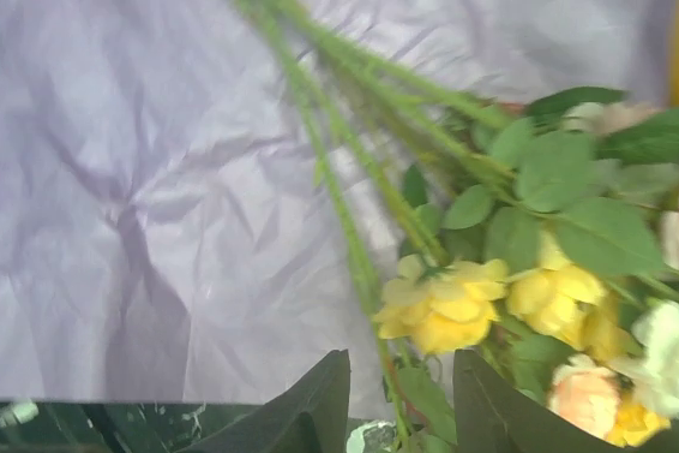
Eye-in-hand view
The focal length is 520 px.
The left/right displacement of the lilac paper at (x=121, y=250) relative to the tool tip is 14.9 centimetres to the left.
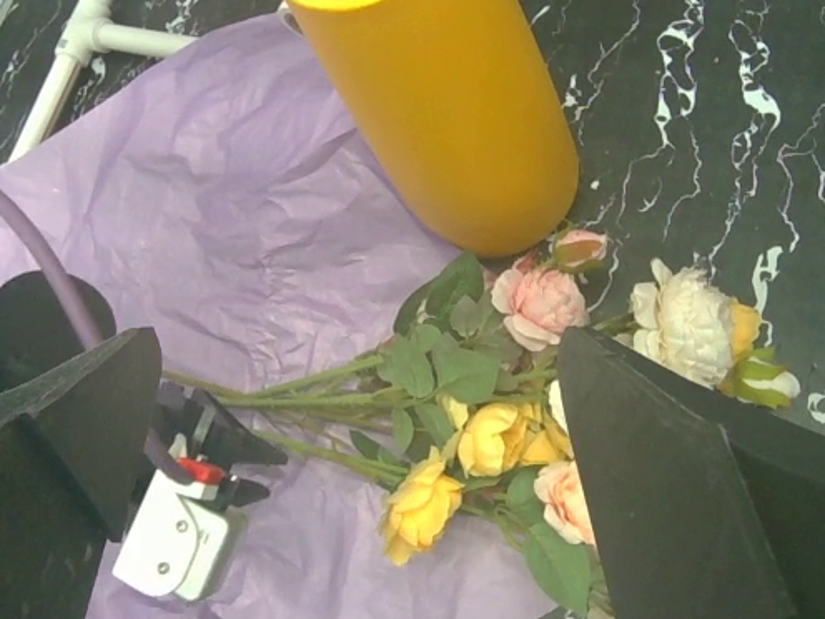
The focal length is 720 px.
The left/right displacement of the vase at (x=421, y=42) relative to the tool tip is 3.3 centimetres to the right.
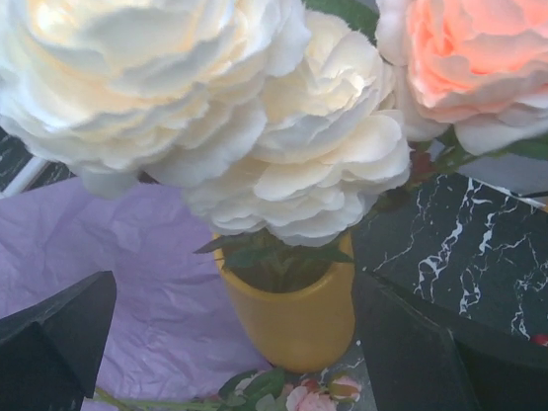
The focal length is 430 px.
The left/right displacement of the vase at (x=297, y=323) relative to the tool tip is 5.0 centimetres to the right.
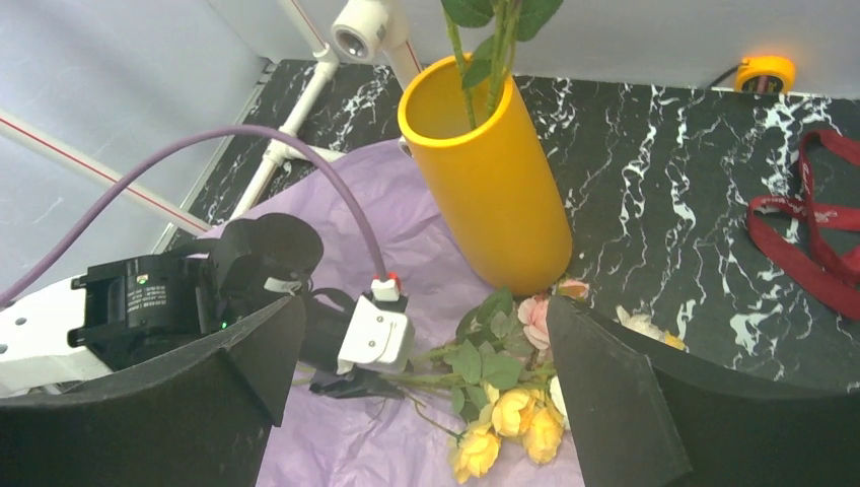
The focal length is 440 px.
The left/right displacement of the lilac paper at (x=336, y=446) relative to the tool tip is 10.3 centimetres to the left.
